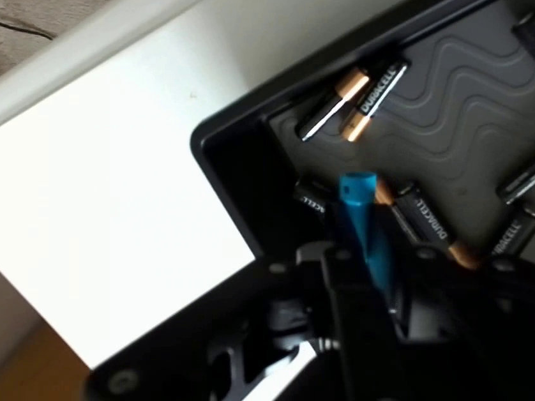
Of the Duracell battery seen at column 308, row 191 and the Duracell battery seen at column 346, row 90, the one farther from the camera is the Duracell battery seen at column 308, row 191.
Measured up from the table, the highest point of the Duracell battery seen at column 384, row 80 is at 0.6 inches.
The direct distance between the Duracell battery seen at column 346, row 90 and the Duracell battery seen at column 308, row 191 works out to 2.3 inches.
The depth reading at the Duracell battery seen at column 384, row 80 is 7.9 inches.
